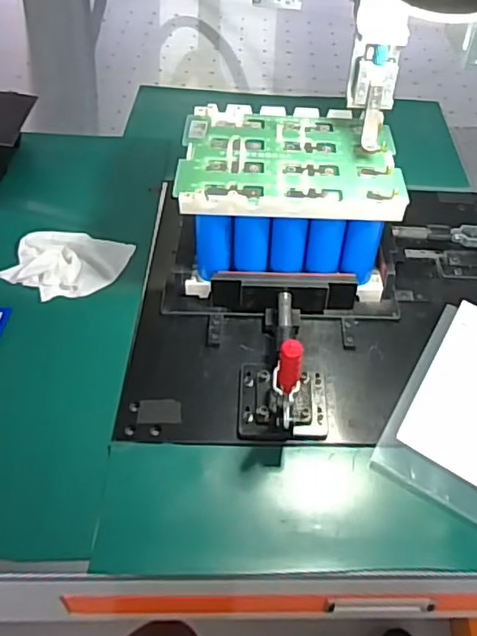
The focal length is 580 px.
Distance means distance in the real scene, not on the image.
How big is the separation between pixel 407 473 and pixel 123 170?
55.8cm

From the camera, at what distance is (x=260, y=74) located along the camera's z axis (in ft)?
3.477

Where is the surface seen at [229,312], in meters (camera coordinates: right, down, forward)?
(-0.007, -0.014, 0.697)

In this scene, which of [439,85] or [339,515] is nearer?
[339,515]

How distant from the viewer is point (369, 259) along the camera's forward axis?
66.1cm

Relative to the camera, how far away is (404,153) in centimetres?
87.3

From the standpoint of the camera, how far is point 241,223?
0.630 m

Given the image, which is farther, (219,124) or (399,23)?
(219,124)

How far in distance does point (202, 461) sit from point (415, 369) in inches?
9.92

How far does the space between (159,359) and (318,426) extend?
186 millimetres

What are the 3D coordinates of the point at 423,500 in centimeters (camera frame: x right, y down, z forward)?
(17.7, 16.3, 57.7)

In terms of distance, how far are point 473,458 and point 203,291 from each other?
1.103 feet

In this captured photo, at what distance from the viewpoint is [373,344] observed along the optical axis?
68.1cm

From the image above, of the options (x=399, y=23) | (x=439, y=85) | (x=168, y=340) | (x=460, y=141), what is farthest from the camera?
(x=439, y=85)

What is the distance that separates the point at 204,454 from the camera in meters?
0.603

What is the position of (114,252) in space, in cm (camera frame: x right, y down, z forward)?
(-15.4, -9.1, 75.5)

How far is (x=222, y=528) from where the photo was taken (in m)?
0.580

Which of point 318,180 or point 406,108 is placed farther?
point 406,108

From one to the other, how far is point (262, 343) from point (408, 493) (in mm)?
211

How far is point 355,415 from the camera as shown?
2.066 feet

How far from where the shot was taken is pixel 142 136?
0.908m

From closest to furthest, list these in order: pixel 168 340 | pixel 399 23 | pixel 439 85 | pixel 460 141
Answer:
pixel 399 23 < pixel 168 340 < pixel 460 141 < pixel 439 85

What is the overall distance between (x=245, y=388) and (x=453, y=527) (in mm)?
233
